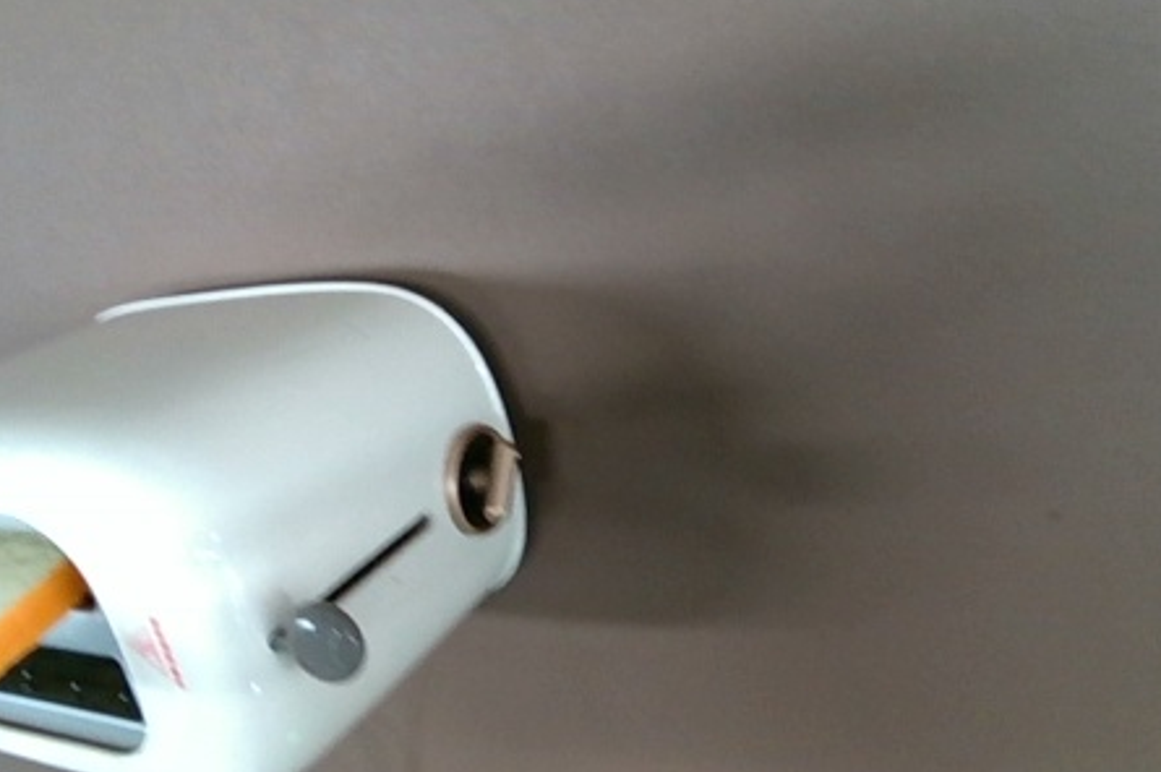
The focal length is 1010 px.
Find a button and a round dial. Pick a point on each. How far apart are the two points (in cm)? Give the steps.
Button: at (319, 640), depth ≈ 27.1 cm
Round dial: at (481, 483), depth ≈ 35.3 cm
Difference across the image ≈ 5.8 cm
Depth difference = 35.3 − 27.1 = 8.2 cm
Total distance = √(difference across the image² + depth difference²) = √(5.8² + 8.2²) = 10.0 cm
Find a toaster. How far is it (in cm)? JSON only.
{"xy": [204, 483], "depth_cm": 27.2}
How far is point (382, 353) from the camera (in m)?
0.336
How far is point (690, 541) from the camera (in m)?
0.376
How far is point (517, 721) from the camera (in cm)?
46.4
